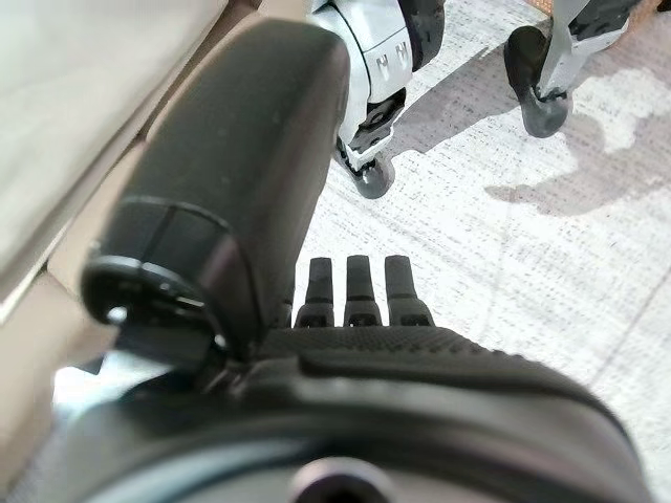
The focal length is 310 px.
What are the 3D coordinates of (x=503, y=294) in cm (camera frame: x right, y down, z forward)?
(31.5, 7.4, 51.7)

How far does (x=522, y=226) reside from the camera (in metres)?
0.518

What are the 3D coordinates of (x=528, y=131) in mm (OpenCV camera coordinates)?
(360, -195, 522)

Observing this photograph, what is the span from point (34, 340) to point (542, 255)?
0.770m

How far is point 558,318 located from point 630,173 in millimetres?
254

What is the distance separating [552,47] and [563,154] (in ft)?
0.591

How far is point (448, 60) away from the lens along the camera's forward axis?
56.2cm

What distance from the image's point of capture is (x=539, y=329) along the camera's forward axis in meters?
0.503

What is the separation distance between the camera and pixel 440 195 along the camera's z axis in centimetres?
54.6

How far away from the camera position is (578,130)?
51.1cm

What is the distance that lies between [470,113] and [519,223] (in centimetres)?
20.5

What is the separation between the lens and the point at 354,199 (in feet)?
1.882

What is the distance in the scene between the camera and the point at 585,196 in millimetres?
502

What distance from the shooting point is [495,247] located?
1.718ft

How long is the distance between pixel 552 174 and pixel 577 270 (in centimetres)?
15.9

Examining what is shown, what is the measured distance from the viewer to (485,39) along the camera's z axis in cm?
55.2

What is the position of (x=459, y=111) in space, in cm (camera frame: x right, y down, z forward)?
(25.9, -23.9, 55.0)

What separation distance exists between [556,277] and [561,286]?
0.016m
